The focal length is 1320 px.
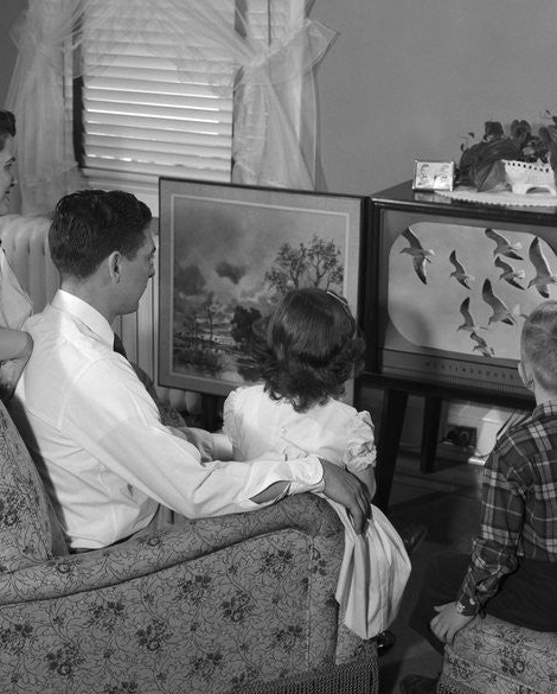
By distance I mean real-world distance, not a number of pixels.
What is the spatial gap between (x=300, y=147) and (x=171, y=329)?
0.90 m

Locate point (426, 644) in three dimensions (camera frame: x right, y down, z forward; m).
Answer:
(0.39, 0.78, 3.47)

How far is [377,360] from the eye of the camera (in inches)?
162

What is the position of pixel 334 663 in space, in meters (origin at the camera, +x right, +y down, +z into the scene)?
(0.13, 0.71, 2.96)

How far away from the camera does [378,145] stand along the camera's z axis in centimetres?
470

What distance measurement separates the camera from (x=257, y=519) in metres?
2.72

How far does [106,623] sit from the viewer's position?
2636mm

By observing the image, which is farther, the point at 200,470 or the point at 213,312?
the point at 213,312

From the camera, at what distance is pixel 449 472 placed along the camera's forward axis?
4705 millimetres

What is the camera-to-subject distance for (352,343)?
298 cm

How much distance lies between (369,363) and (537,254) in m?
0.65

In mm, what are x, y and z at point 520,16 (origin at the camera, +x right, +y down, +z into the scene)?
(806, -1100, 4350)

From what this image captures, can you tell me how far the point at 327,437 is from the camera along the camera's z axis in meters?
2.97

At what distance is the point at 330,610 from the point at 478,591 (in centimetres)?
33

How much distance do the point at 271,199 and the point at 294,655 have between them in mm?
1677

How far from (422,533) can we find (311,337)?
1.03 meters

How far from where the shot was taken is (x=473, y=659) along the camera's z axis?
2.85 meters

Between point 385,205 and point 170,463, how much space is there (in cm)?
163

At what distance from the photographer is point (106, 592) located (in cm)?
262

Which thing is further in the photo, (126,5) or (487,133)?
(126,5)

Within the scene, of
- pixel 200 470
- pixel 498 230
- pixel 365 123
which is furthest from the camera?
pixel 365 123

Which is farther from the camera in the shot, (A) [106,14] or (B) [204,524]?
(A) [106,14]

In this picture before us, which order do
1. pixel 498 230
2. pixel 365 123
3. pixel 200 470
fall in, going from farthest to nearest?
1. pixel 365 123
2. pixel 498 230
3. pixel 200 470
